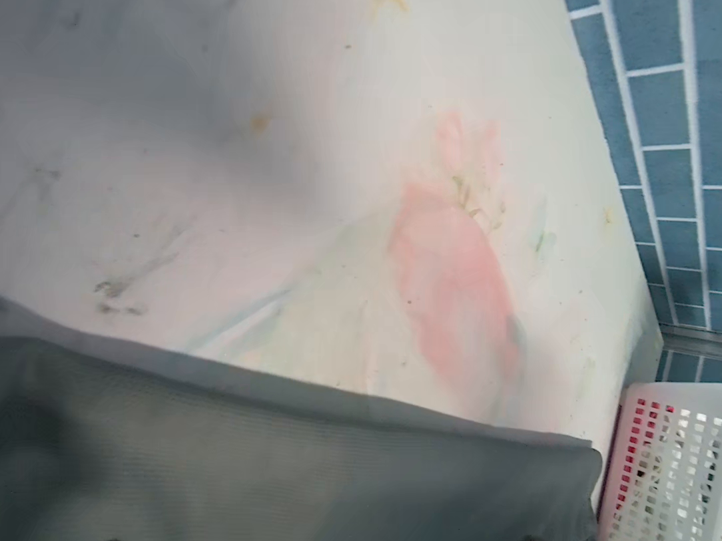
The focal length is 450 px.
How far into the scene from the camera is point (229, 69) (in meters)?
0.12

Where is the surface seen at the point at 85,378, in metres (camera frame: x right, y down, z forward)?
(-0.066, 0.024, 0.099)

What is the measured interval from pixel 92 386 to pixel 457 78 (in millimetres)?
185

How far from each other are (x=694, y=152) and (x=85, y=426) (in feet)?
1.62

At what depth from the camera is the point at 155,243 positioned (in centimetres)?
11.0

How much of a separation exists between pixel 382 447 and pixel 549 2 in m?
0.25

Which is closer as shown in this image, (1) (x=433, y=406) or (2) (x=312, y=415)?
(2) (x=312, y=415)

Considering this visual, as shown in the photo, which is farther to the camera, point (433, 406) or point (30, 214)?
point (433, 406)

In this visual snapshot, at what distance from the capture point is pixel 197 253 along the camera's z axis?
11.9cm

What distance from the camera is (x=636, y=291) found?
1.826 feet

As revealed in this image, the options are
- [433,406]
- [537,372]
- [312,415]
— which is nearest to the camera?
[312,415]

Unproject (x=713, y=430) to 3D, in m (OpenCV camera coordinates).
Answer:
(0.359, 0.156, 0.489)

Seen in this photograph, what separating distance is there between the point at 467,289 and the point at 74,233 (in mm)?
189

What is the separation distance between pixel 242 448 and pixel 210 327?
0.04m

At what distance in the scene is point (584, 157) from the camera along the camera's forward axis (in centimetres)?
35.3

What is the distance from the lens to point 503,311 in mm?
277

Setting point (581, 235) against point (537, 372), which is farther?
point (581, 235)

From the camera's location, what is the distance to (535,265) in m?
0.31

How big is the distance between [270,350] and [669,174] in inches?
18.05

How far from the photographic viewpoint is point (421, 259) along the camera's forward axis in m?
0.20

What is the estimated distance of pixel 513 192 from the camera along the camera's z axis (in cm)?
26.9

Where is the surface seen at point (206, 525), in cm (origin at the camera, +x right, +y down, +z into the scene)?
(-4.7, 7.3, 12.8)

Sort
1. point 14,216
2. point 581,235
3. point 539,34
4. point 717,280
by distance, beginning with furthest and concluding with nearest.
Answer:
point 717,280, point 581,235, point 539,34, point 14,216
